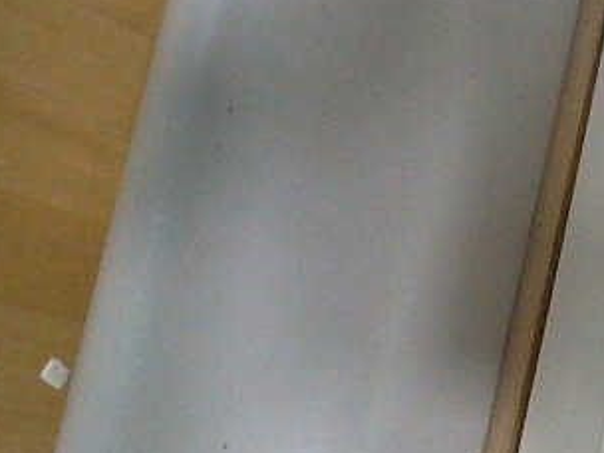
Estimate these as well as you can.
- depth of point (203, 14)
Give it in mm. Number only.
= 255
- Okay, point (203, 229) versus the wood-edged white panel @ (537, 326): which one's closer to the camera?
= point (203, 229)
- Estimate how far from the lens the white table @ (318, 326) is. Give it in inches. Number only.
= 10.6
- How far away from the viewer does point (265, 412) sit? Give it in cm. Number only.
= 25.5
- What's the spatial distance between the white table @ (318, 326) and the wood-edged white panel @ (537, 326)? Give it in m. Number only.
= 0.096
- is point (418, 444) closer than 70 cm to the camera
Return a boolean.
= true
